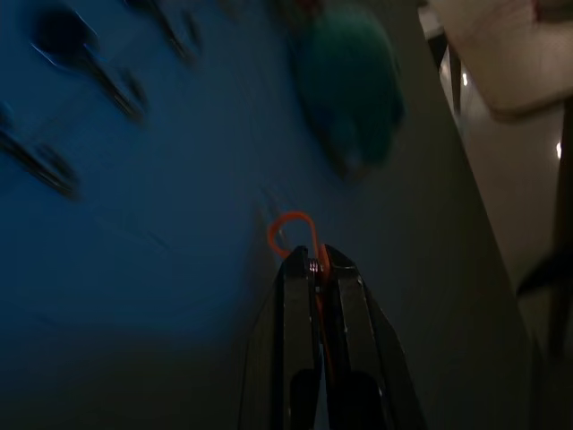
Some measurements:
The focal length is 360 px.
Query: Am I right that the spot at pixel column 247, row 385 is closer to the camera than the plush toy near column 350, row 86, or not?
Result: Yes
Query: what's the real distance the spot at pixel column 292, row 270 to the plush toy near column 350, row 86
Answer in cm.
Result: Measured point to point, the spot at pixel column 292, row 270 and the plush toy near column 350, row 86 are 14.5 cm apart.
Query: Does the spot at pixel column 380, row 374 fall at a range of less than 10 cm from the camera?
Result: Yes
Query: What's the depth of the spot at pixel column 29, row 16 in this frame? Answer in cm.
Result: Seen from the camera, the spot at pixel column 29, row 16 lies at a depth of 10.8 cm.
